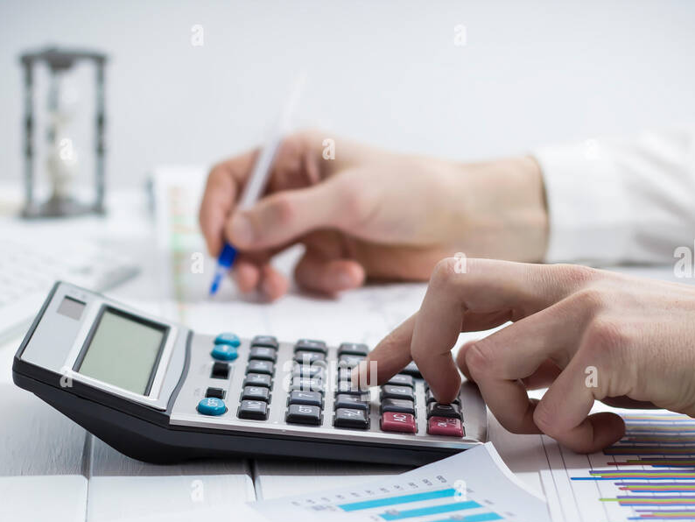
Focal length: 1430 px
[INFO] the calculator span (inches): 6.8
